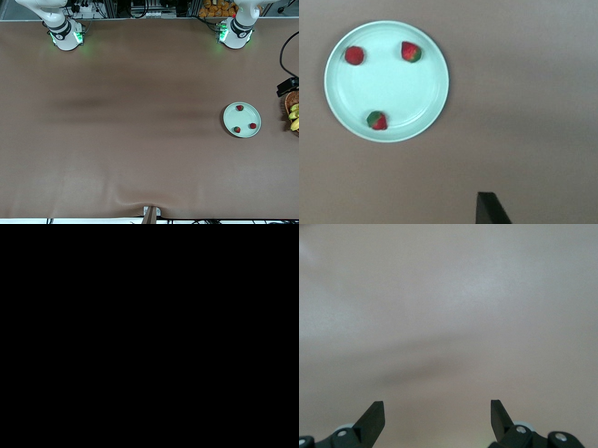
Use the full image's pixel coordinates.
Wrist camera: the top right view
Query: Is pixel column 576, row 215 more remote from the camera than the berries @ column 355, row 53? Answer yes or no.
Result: yes
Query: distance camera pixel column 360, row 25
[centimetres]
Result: approx. 54.6 cm
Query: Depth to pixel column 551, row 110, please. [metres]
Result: approx. 0.625 m
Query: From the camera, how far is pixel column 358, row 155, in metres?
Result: approx. 0.609 m
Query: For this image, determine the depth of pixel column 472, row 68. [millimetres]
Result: approx. 588 mm
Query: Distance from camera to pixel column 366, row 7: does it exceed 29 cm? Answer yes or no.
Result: yes
